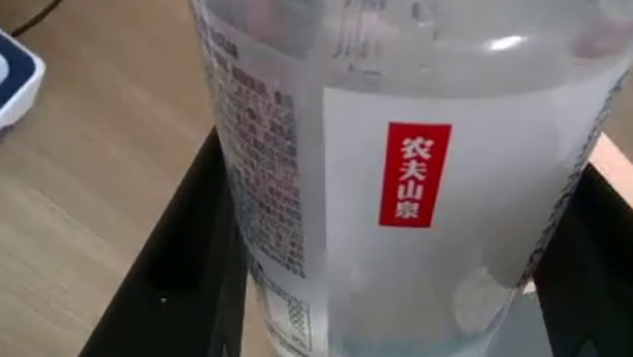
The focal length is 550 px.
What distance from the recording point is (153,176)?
46.6cm

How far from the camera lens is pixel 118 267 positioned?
0.427 metres

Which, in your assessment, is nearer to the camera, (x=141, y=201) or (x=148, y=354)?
(x=148, y=354)

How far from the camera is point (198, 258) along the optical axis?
0.085 m

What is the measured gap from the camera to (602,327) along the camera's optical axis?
0.079 metres

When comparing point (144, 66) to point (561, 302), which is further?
point (144, 66)

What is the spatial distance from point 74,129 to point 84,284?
12.2 centimetres

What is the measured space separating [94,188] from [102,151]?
32 millimetres

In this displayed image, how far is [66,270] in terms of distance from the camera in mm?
406

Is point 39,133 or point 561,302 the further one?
point 39,133

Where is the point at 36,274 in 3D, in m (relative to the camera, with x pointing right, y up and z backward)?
(-0.198, -0.067, -0.393)

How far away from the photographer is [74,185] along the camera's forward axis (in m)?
0.426

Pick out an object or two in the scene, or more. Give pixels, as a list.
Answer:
- bottle (417, 101)

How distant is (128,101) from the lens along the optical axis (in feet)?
1.551

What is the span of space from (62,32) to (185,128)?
12.8 cm

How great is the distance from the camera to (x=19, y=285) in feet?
1.263

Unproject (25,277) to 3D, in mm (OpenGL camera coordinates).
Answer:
(-202, -68, -388)

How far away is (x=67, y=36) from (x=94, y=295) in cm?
21.7
